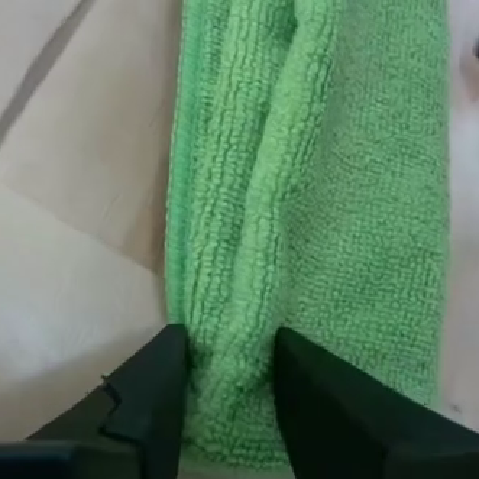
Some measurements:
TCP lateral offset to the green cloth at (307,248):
Right: 0.7 in.
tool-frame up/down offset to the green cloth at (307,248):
Up: 0.8 in.
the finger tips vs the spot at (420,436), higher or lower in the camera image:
Higher.
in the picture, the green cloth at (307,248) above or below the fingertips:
Above.
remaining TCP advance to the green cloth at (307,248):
0.3 in.
